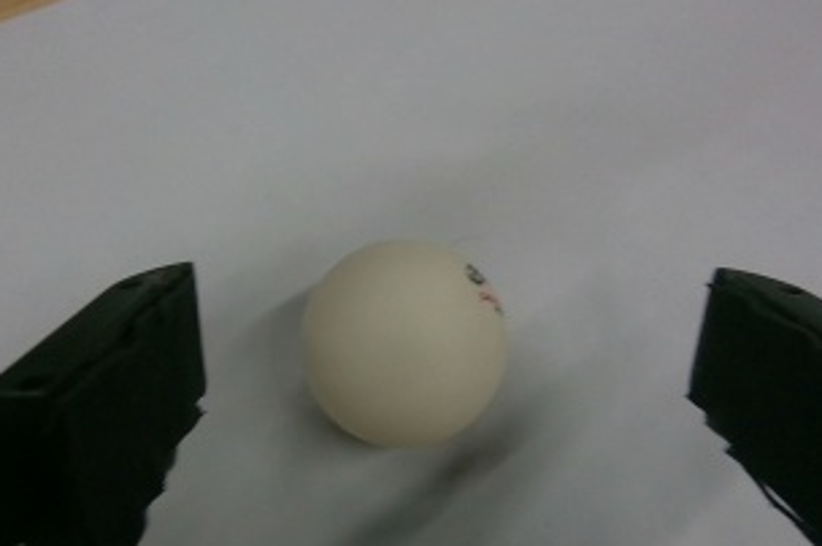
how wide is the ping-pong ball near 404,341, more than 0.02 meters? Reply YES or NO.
YES
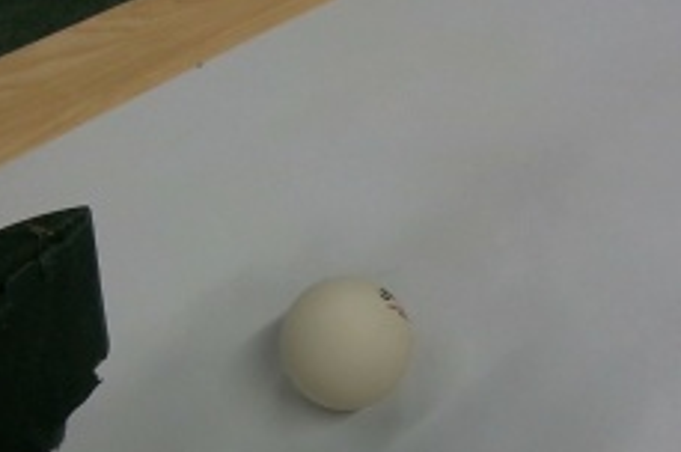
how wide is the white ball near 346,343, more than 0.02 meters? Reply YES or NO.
YES
